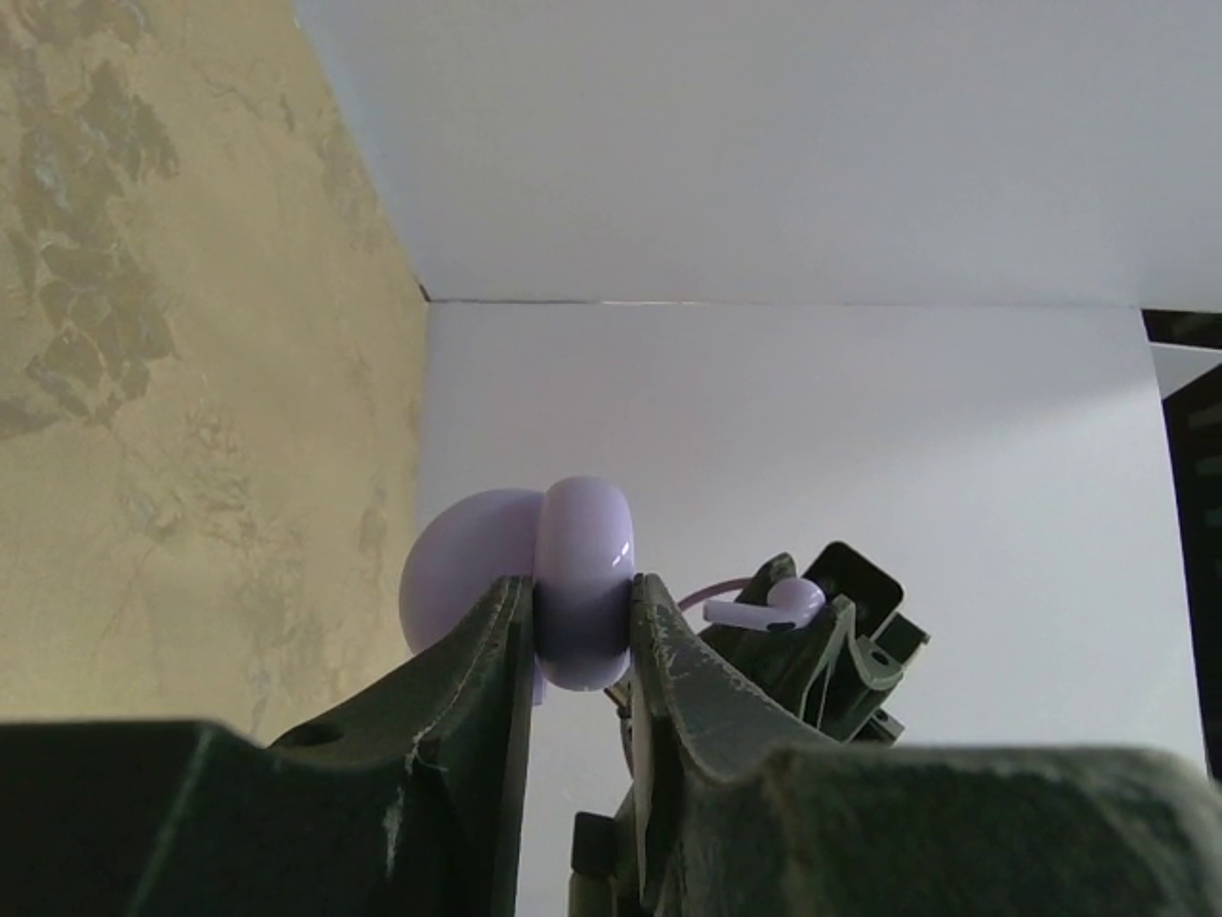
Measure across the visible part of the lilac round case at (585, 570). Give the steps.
Actual size ≈ 4.2 cm
Opposite edges: (585, 478), (585, 688)
Apparent size = 688 - 478 = 210 px
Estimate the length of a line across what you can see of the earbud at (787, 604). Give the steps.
Actual size ≈ 2.8 cm
Opposite edges: (722, 624), (823, 594)
Apparent size = √((823 - 722)² + (624 - 594)²) = 105 px
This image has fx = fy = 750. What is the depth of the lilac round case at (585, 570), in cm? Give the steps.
Depth = focal length · actual size / apparent size = 750 · 4.2 / 210 = 15.0 cm
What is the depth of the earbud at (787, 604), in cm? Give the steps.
Depth = focal length · actual size / apparent size = 750 · 2.8 / 105 = 20.0 cm
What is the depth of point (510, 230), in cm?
78.1
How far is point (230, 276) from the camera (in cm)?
39.7
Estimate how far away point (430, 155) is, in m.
0.663
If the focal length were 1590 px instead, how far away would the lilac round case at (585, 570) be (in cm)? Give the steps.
Depth = focal length · actual size / apparent size = 1590 · 4.2 / 210 = 31.8 cm
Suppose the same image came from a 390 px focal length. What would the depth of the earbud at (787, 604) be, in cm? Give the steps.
Depth = focal length · actual size / apparent size = 390 · 2.8 / 105 = 10.4 cm
